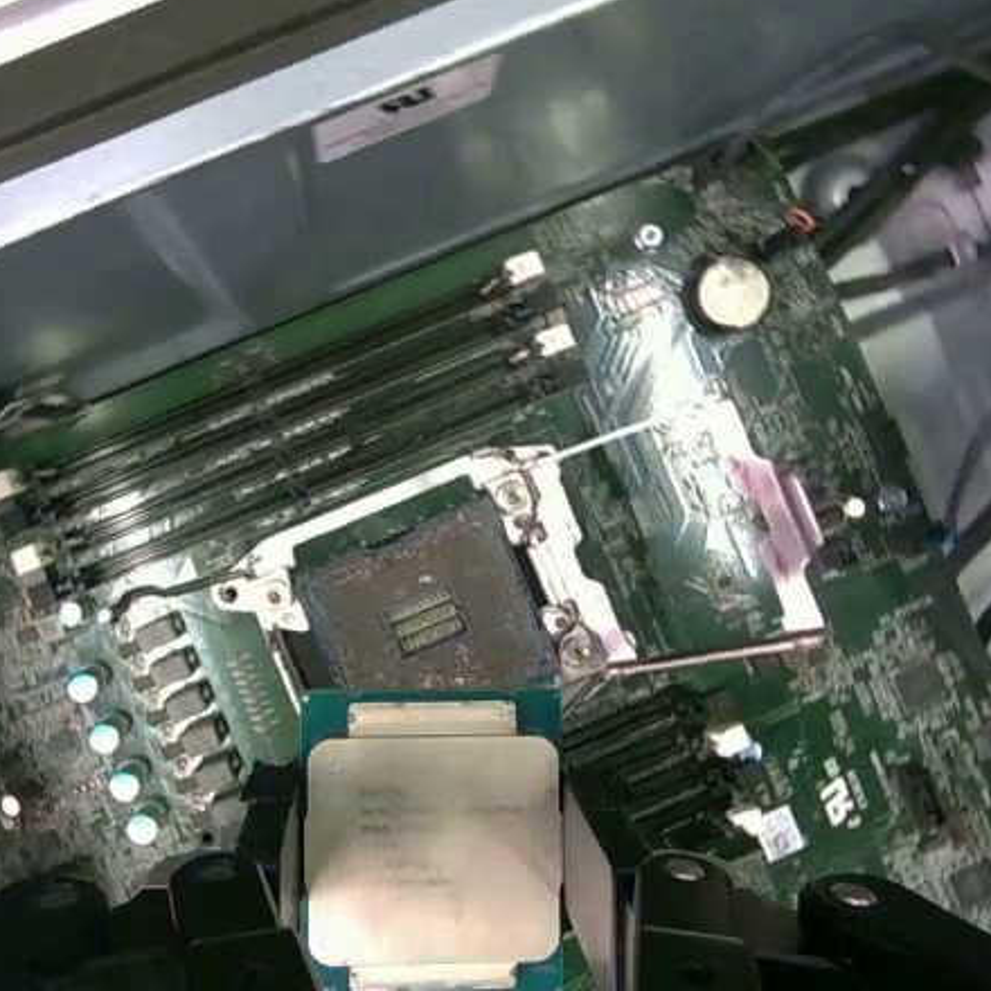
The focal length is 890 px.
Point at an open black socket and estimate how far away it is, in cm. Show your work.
Pixel: (415, 620)
Edges: (295, 664), (530, 572)
Apparent span = √((530 − 295)² + (664 − 572)²) = 252 px
Real span ≈ 7.0 cm
Distance = focal length × real span / apparent span = 890 × 7.0 / 252 = 24.7 cm
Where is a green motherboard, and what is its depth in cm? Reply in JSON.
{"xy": [721, 453], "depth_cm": 25.0}
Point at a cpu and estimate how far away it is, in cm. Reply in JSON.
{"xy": [431, 834], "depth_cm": 14.4}
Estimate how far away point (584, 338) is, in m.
0.250
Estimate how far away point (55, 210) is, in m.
0.099
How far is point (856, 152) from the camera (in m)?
0.268
